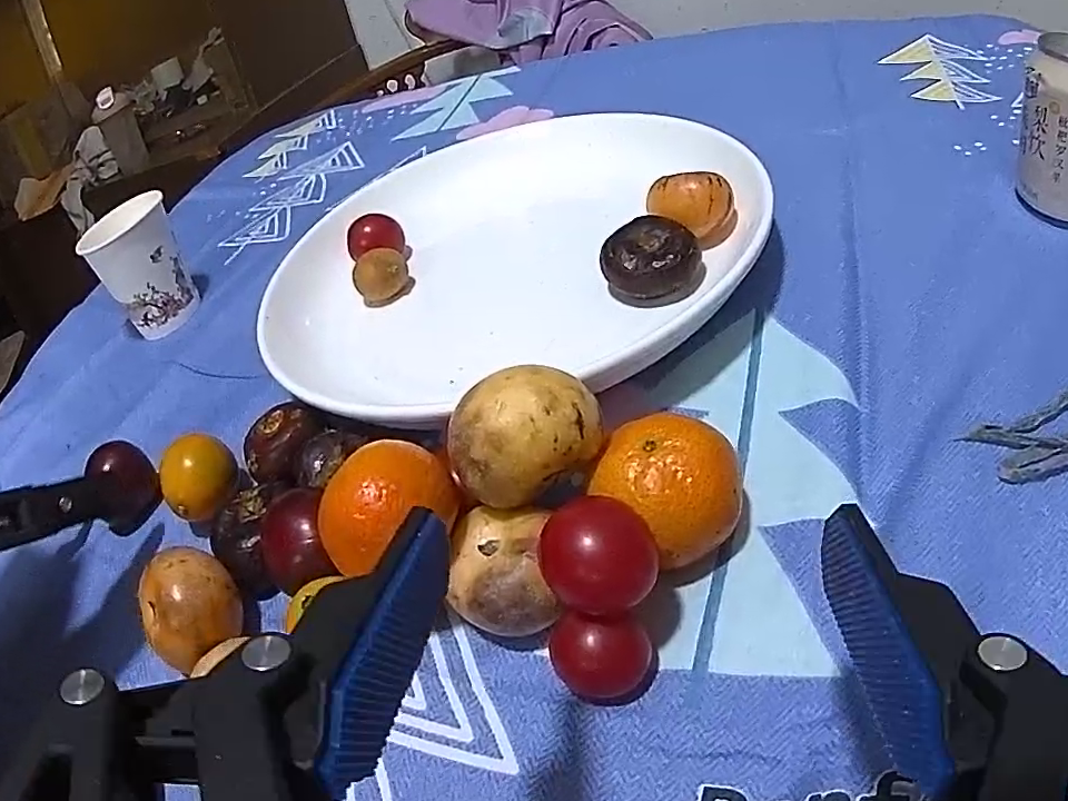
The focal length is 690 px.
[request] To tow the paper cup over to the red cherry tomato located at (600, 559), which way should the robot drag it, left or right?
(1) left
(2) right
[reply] 2
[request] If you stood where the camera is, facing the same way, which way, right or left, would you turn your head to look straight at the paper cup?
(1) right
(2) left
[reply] 2
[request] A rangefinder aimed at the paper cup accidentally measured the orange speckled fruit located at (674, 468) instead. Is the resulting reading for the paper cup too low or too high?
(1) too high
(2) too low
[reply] 2
